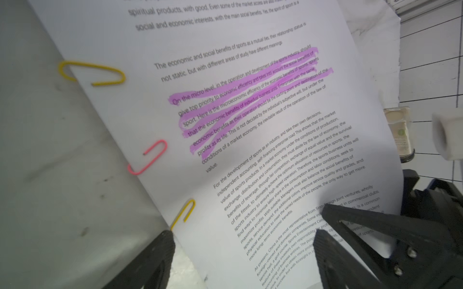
When laying out callouts, which side of the yellow paperclip seen at [63, 63], left or right, is nearer the gripper? Right
A lid slides in horizontally and hides the yellow paperclip seen at [63, 63] only after hiding the pink clip seen at [161, 141]. From which side of the image does it enter: right or left? Right
